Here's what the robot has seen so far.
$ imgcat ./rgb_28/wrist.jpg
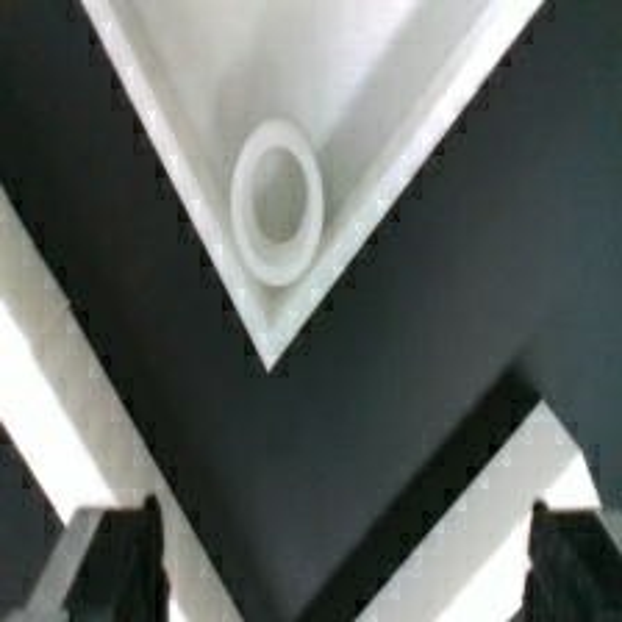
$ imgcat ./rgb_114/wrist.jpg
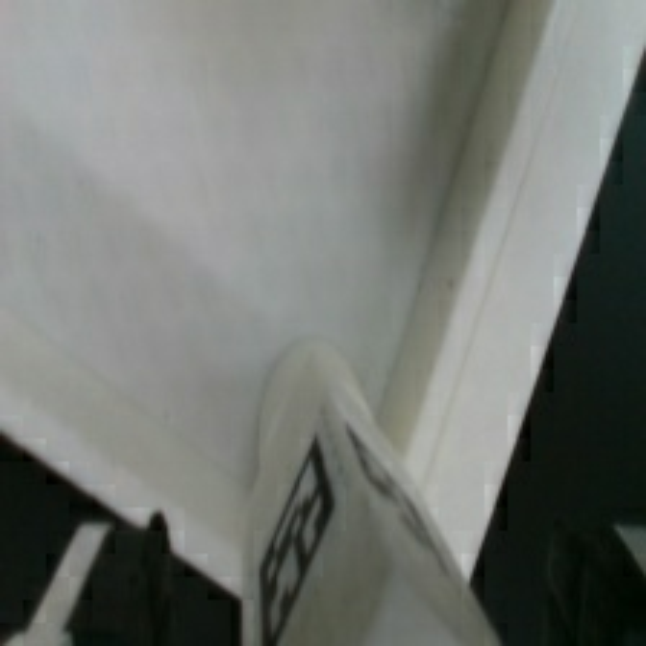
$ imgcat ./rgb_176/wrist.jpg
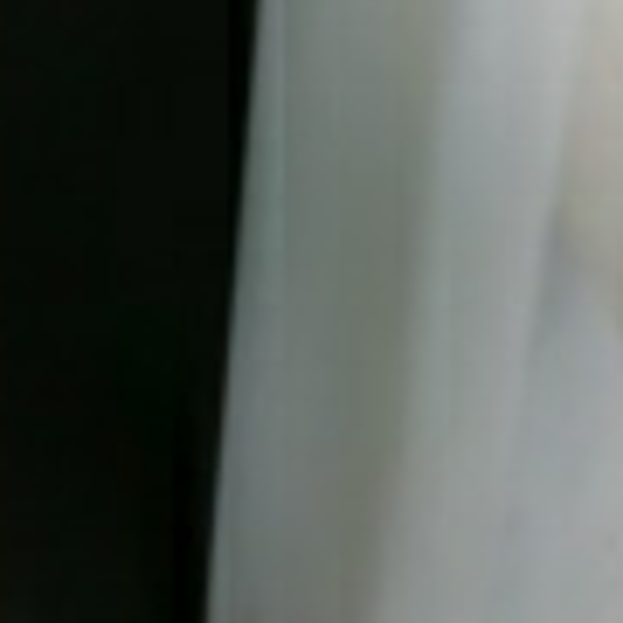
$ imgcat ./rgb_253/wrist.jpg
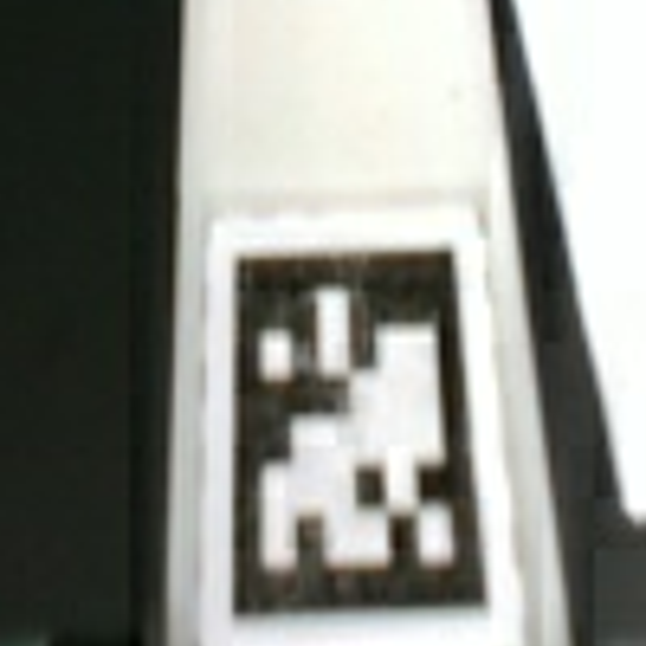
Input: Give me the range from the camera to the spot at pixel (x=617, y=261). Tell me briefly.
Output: Maybe 242 mm.
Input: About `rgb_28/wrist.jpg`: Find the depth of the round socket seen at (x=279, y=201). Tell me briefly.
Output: 183 mm, roughly.
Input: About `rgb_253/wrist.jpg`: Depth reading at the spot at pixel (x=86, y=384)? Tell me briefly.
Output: Approximately 217 mm.
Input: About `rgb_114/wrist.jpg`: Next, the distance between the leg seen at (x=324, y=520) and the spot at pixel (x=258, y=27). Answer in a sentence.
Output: I get 88 mm.
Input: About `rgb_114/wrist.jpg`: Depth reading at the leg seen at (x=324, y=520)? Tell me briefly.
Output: Estimated at 77 mm.
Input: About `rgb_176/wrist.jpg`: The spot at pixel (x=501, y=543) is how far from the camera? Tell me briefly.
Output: Maybe 109 mm.
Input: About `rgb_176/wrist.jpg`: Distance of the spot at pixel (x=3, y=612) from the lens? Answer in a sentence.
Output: The camera is 114 mm from the spot at pixel (x=3, y=612).
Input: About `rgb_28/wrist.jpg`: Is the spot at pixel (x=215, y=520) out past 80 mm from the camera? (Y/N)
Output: Y
